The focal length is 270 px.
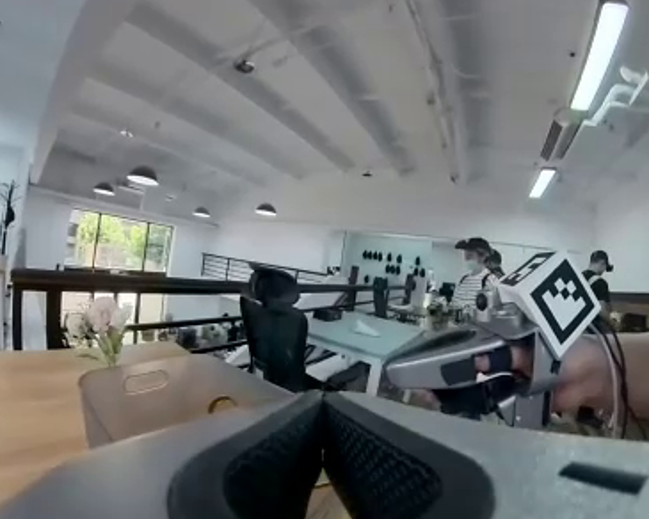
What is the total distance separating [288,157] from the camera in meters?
6.028

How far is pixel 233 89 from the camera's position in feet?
11.352

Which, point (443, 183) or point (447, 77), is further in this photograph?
point (443, 183)

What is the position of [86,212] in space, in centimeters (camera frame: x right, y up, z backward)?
(-605.0, 123.7, -538.9)

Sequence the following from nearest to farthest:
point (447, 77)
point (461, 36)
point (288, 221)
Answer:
point (461, 36)
point (447, 77)
point (288, 221)

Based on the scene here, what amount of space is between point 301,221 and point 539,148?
4974mm

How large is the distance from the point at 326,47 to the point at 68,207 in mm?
6817

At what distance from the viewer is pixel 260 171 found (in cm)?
656.9

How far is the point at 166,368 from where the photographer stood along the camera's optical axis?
0.420m

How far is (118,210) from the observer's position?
5809 millimetres

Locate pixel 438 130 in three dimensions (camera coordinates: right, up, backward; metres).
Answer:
(1.753, 1.982, -3.746)

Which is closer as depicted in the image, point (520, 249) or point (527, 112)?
point (527, 112)

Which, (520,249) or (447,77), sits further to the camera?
(520,249)

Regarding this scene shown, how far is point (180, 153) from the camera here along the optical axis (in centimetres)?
536.5

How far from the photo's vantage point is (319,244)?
6142 millimetres

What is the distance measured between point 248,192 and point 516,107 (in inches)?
241.92

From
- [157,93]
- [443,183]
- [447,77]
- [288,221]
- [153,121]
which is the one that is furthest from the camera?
[288,221]

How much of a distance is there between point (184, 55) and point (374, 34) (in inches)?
91.76

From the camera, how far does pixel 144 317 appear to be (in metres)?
6.747

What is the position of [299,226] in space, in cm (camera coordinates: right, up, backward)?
(-59.1, 78.9, -633.4)

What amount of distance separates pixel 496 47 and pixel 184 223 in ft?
24.836

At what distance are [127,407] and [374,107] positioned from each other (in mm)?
4425

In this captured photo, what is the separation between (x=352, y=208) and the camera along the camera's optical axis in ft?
19.608
